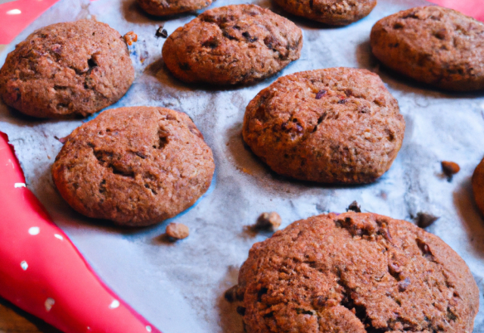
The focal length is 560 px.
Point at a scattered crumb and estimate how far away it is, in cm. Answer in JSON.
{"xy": [268, 222], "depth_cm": 20.6}
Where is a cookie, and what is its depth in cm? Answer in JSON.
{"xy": [326, 126], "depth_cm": 21.3}
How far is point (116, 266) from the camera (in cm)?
19.4
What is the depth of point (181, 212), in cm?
21.2
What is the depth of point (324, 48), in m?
0.270
